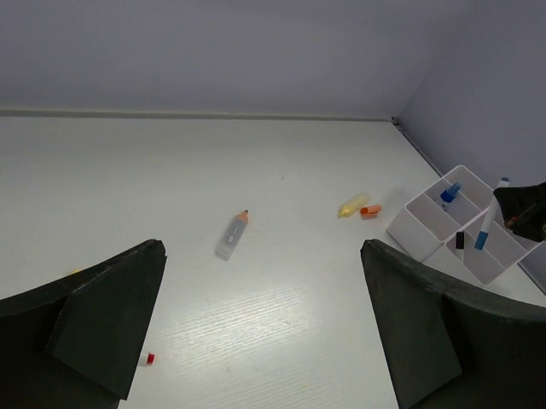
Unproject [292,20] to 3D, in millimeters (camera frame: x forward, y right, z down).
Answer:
(667, 34, -382)

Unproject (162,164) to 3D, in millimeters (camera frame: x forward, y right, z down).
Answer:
(594, -202, -79)

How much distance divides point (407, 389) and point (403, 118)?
3.425 feet

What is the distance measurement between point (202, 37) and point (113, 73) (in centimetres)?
18.0

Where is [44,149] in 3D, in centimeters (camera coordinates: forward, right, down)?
(53.9, -37.7, -9.8)

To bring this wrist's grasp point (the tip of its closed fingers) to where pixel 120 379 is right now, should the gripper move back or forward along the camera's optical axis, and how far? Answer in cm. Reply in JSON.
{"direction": "back", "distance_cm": 4.0}

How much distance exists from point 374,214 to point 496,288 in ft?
0.902

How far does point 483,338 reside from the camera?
0.211ft

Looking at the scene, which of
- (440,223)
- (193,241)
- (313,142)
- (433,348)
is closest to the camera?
(433,348)

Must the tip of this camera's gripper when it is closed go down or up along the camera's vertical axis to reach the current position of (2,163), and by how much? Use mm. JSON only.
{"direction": "up", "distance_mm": 86}

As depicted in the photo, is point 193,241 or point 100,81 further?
point 100,81

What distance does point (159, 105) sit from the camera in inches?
27.68

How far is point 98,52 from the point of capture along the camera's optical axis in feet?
1.909

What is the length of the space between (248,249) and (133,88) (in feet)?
1.326

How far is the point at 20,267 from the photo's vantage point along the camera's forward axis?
16.14 inches

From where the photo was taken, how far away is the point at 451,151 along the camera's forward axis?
2.937 ft

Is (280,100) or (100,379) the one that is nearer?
(100,379)

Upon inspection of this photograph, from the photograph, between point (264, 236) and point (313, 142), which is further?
point (313, 142)

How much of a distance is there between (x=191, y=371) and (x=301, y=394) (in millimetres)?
139

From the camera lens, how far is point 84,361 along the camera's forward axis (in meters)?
0.089

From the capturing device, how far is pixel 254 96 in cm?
77.8

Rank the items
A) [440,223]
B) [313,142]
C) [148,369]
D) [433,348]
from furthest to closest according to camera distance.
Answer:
[313,142], [440,223], [148,369], [433,348]

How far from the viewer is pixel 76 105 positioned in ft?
2.091

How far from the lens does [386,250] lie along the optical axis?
0.123m

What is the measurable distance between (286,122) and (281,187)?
9.09 inches

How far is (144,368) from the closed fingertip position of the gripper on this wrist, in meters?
0.319

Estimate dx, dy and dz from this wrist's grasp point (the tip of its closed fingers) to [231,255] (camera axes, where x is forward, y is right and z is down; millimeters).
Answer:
(365, -62, 55)
